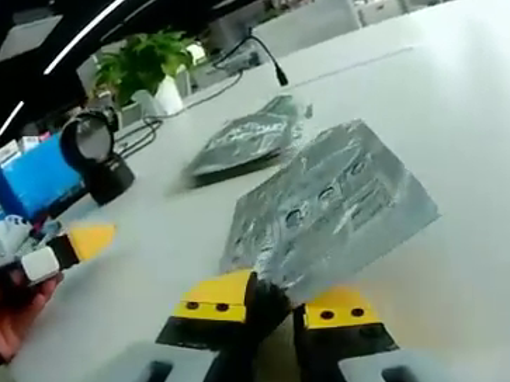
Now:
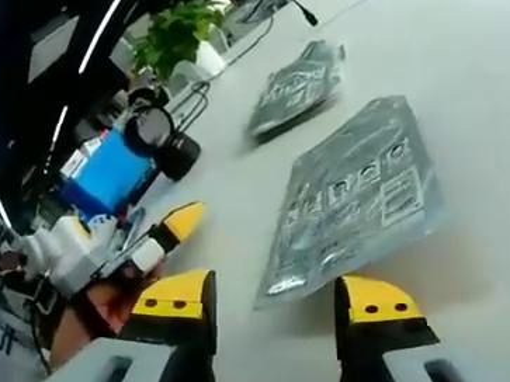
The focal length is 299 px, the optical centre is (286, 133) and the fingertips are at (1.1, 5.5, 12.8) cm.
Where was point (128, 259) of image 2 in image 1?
[17, 260]
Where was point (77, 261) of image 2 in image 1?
out of view
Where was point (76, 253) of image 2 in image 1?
out of view
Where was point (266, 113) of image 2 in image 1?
[213, 155]
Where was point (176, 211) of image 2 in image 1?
[83, 225]
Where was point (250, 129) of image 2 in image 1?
[192, 169]
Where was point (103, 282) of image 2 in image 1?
out of view
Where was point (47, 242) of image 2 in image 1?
out of view
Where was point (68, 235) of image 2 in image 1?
out of view
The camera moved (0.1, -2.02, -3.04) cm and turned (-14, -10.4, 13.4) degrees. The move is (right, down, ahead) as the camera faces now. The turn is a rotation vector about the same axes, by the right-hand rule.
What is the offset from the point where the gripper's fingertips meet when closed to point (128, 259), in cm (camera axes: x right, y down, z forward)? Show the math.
Match in image 1: (17, 260)
Lens distortion: too large to triangulate
Estimated depth ≈ 21.7 cm
Right of the camera ≈ -13.7 cm
Down from the camera ≈ 11.0 cm
Offset = (right, down, depth) - fingertips = (-13.7, 11.0, 21.7) - (1.1, 5.5, 12.8) = (-14.8, 5.5, 8.9) cm
Between the fingers? no
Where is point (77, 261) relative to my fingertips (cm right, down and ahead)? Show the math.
Match in image 1: out of view, so can't triangulate
Estimated depth ≈ 18.5 cm
Right of the camera ≈ -17.2 cm
Down from the camera ≈ 10.7 cm
Offset = (right, down, depth) - fingertips = (-17.2, 10.7, 18.5) - (1.1, 5.5, 12.8) = (-18.3, 5.2, 5.7) cm
Between the fingers? no
